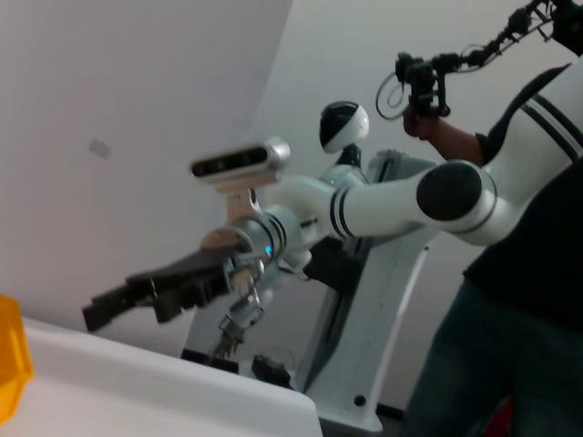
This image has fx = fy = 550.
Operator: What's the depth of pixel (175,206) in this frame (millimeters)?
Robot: Maybe 833 millimeters.
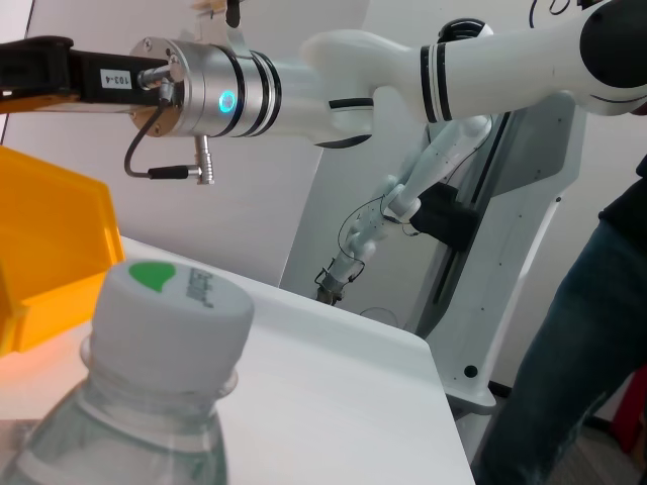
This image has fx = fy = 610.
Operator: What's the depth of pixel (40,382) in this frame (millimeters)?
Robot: Maybe 411 millimeters.
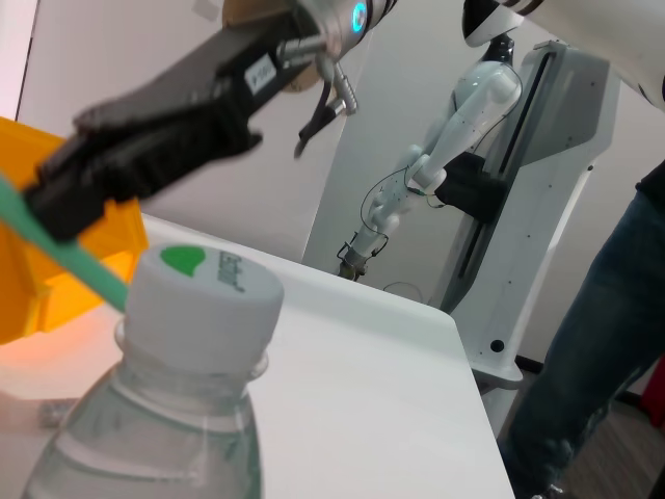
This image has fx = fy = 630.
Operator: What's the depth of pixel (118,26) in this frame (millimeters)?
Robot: Maybe 797 millimeters.
